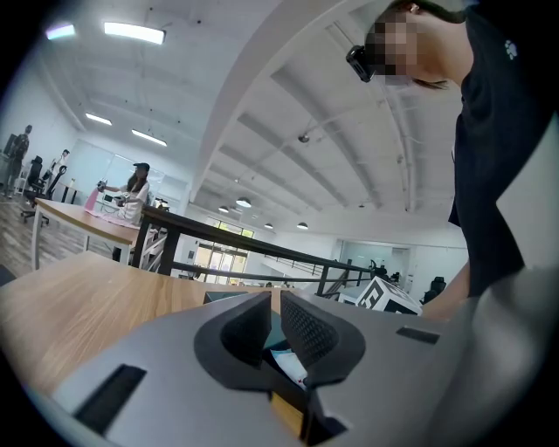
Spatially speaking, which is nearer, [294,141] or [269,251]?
[269,251]

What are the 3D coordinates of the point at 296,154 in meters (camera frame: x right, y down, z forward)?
(0.518, -2.187, 3.770)

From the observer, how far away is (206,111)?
2531mm

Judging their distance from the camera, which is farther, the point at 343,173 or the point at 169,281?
the point at 343,173

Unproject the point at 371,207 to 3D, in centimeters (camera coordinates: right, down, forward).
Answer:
(403.7, -76.2, 508.8)

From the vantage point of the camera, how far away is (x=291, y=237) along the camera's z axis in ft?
25.354

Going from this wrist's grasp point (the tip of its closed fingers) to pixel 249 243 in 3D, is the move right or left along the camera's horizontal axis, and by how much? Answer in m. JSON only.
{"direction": "left", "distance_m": 0.192}

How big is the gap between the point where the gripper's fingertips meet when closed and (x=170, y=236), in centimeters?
69.0

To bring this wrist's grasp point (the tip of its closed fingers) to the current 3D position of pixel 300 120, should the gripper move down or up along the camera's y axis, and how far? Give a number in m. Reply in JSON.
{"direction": "up", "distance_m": 2.470}

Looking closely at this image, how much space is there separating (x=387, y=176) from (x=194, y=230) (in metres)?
4.694

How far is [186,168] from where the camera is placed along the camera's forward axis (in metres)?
4.464

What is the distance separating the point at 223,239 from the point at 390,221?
21.023 ft

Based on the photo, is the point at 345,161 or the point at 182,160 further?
the point at 182,160

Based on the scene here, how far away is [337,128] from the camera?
2437mm

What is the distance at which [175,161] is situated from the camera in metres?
4.128

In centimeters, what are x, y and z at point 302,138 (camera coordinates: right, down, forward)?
(40.1, -151.8, 205.4)

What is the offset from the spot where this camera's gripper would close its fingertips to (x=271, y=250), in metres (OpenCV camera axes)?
(-0.065, 0.119, 0.763)

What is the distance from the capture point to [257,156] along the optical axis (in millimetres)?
4322

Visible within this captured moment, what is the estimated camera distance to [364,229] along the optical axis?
5.339 m

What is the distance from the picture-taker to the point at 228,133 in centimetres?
323.1

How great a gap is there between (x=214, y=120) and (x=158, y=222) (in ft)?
4.643

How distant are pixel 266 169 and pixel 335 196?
307.8 centimetres

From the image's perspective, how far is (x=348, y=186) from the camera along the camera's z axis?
4534 millimetres

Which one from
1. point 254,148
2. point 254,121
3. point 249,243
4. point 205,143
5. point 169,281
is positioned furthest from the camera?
point 254,148

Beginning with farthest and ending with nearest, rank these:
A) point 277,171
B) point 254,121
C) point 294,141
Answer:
point 277,171 → point 294,141 → point 254,121

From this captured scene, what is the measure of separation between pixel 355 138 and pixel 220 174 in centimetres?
517.1

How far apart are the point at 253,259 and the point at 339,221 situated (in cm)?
506.8
